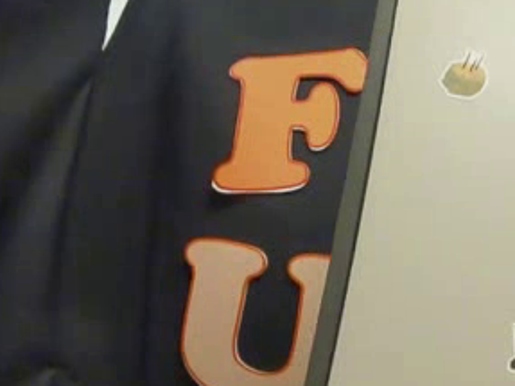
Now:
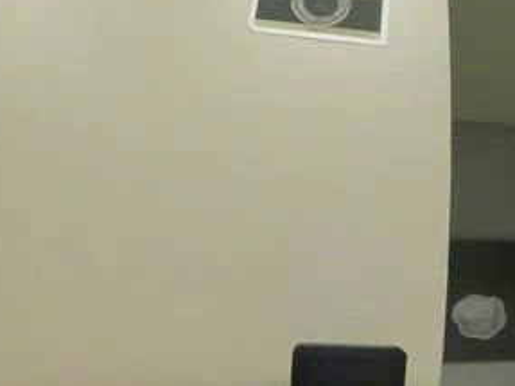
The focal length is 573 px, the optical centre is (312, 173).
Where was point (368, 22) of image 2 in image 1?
out of view
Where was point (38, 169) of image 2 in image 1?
[514, 201]
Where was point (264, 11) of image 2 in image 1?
out of view
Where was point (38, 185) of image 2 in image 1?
[514, 209]
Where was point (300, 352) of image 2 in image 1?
out of view
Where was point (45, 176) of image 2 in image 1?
out of view
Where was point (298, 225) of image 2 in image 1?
out of view
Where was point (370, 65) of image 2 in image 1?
out of view
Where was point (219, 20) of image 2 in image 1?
out of view
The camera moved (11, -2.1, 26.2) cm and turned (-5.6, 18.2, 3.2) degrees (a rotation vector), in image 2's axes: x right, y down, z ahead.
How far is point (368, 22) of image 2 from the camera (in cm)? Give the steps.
Same point in image 1: out of view, so can't triangulate
Estimated depth ≈ 20.6 cm
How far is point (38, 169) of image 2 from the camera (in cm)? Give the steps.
Same point in image 1: (514, 201)
Lens distortion: too large to triangulate
Estimated depth ≈ 18.3 cm
